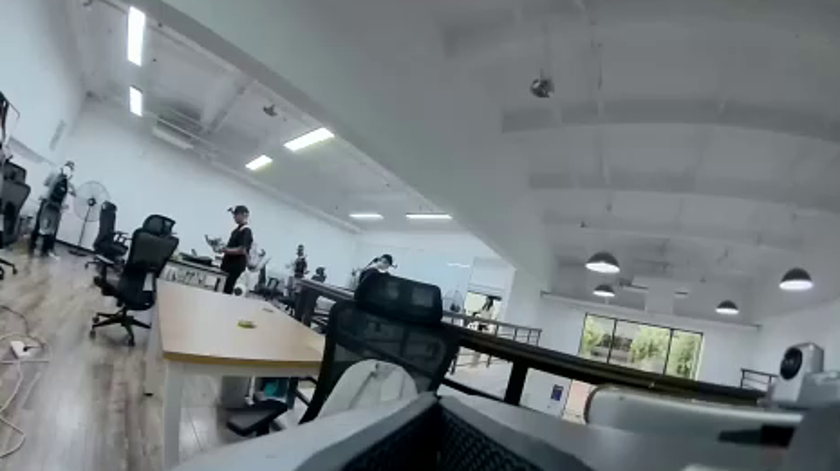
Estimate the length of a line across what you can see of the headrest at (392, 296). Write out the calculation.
Actual span: about 34.6 cm
Endpoints: (357, 288), (442, 308)
Span in the image = sqrt((442 - 357)^2 + (308 - 288)^2) = 87 px
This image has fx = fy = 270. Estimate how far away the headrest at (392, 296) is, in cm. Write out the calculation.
Depth = focal length * actual span / span in the image = 270 * 34.6 / 87 = 107.4 cm
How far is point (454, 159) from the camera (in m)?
2.892
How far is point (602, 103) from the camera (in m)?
2.550
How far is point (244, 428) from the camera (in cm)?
61.0
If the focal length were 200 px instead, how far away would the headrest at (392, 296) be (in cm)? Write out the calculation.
Depth = focal length * actual span / span in the image = 200 * 34.6 / 87 = 79.5 cm
